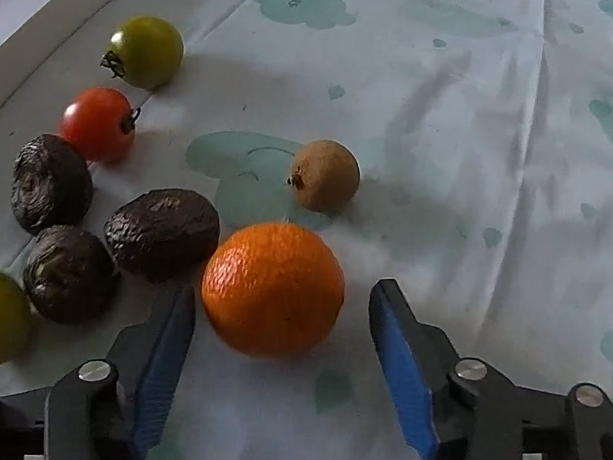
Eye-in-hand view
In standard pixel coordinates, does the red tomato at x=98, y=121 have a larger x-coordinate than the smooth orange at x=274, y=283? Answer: no
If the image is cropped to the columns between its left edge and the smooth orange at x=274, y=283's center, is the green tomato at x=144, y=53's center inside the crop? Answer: yes
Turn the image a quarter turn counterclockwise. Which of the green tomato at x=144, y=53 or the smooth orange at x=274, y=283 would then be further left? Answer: the green tomato
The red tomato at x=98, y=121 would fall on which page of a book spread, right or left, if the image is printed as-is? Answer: left
